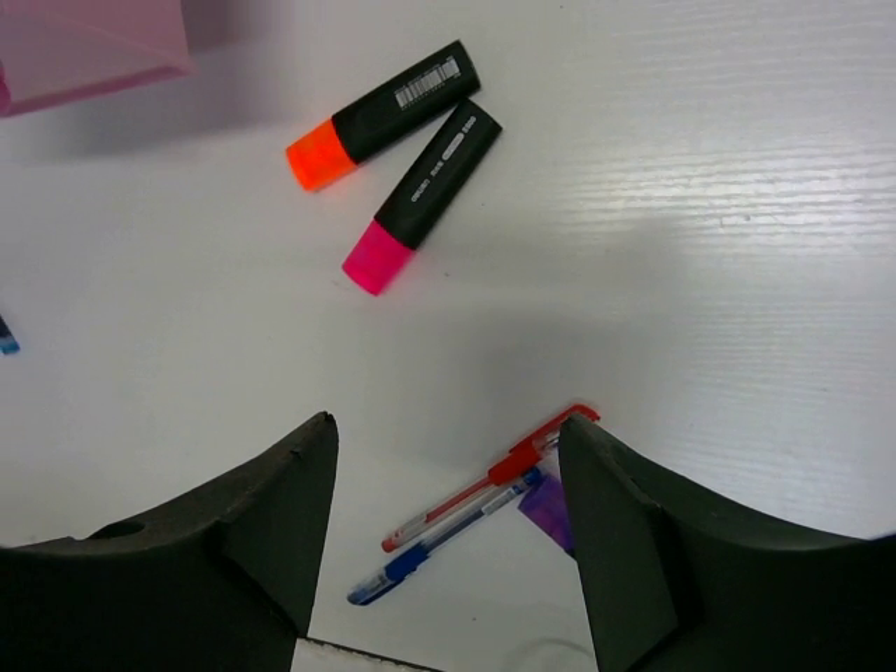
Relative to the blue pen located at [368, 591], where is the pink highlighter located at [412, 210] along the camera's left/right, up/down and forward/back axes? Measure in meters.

right: 0.031 m, then up: 0.213 m, then back: 0.063 m

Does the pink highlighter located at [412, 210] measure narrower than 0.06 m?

yes

